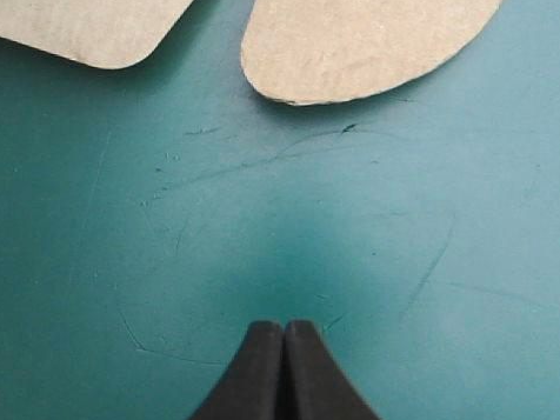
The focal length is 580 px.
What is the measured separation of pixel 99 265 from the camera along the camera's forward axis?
241mm

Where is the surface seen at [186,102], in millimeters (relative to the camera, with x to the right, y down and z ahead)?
(-39, -44, 241)

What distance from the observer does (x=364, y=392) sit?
237mm

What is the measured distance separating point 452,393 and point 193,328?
0.354 feet

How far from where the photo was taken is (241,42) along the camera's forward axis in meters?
0.24

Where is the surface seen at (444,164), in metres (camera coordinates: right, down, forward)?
(0.067, -0.019, 0.237)

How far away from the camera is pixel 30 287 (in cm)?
24.2

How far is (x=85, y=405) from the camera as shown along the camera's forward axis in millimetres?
241

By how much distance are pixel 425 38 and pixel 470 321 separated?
0.11m

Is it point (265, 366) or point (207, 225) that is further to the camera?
point (207, 225)

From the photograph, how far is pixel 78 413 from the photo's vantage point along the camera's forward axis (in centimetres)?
24.1

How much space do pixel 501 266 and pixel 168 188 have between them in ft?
0.46

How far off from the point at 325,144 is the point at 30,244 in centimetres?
12.9

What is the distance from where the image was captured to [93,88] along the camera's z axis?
0.794ft

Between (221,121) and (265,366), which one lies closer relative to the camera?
(265,366)

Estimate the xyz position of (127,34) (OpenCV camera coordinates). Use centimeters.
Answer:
(-5.9, -6.8, 22.7)

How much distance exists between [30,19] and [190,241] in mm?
108

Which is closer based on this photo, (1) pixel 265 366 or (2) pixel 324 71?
(1) pixel 265 366

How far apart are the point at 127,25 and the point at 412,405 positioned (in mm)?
189

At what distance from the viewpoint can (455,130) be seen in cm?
23.7

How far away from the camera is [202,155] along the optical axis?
24.0cm
